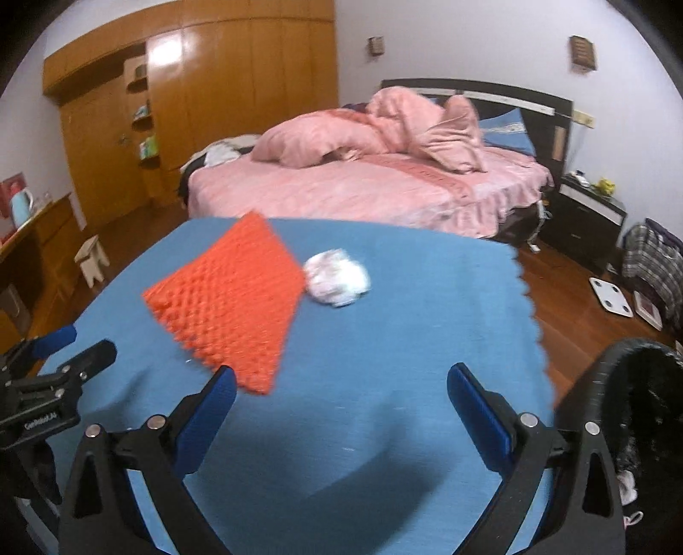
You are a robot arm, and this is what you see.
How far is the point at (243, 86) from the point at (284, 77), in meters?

0.515 meters.

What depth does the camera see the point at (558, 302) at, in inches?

36.8 inches.

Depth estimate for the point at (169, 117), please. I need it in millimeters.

1846 millimeters.

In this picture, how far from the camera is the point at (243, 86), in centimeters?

211.9 centimeters.

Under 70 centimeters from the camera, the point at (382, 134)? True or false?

False.

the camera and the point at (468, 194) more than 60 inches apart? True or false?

False.

